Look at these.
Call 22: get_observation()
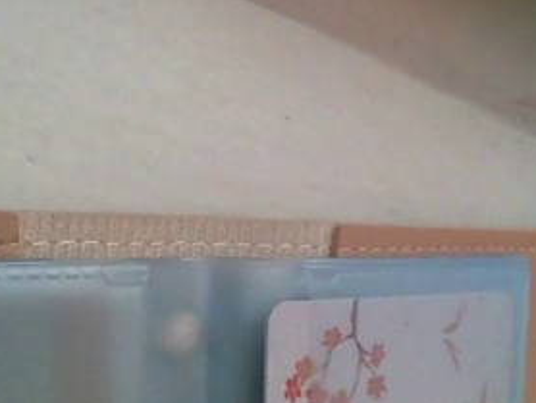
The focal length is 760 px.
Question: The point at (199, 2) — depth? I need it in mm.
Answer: 107 millimeters.

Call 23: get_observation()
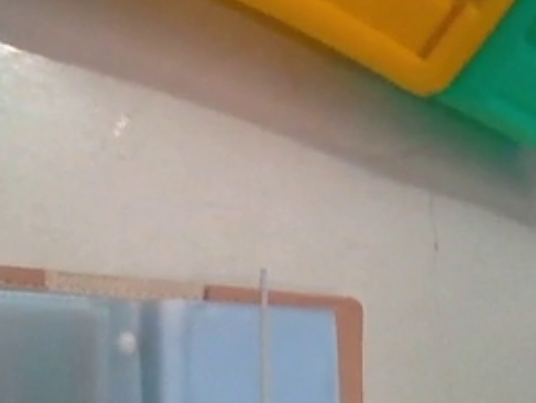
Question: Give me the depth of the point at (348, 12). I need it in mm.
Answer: 203 millimeters.

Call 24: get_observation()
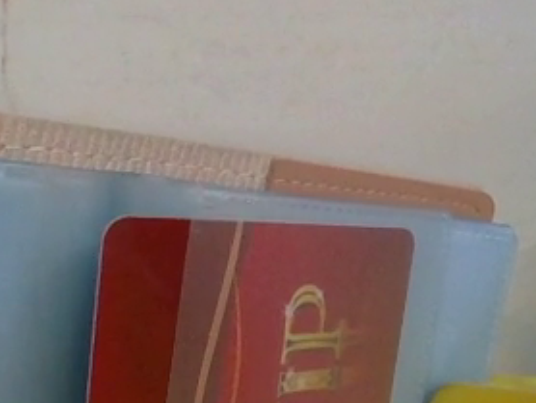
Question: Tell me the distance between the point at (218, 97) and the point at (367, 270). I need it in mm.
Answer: 35 millimeters.

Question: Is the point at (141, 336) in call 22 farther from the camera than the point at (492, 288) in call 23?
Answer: No.

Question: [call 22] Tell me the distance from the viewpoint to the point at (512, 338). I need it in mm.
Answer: 137 millimeters.

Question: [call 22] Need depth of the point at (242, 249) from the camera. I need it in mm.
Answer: 110 millimeters.

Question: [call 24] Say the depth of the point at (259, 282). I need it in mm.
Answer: 102 millimeters.

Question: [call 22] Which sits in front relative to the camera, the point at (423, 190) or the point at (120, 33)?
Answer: The point at (120, 33).

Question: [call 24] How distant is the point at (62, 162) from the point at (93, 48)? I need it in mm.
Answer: 16 millimeters.

